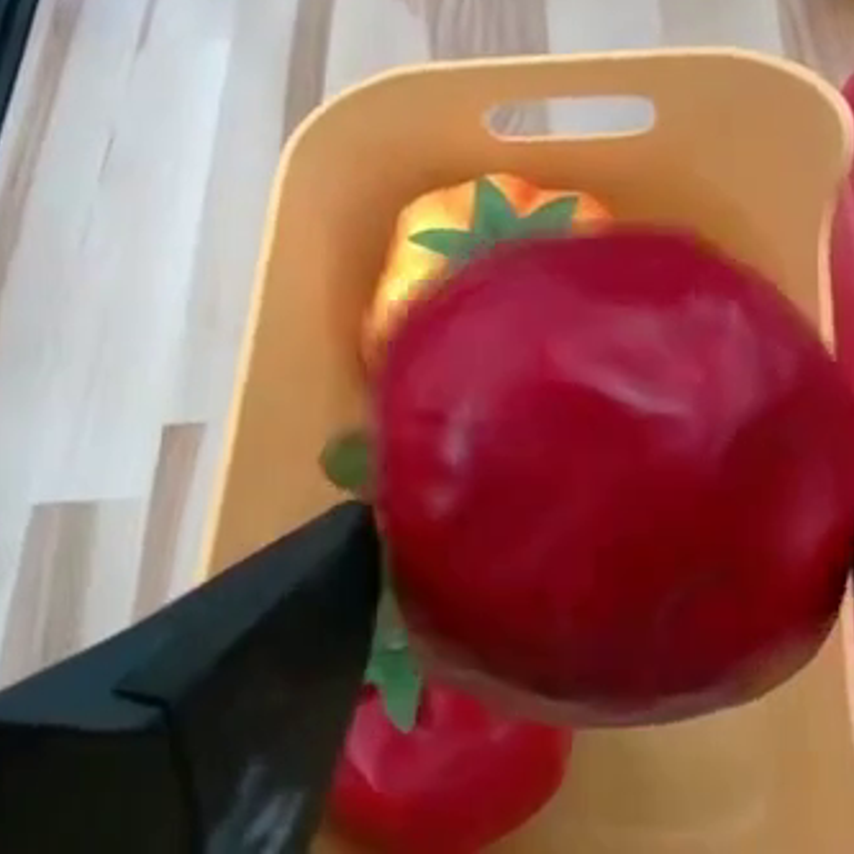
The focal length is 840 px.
gripper move toward the orange tub at <298, 265> (cm; count right and down and forward as positive)	-7.3, -1.3, 11.4
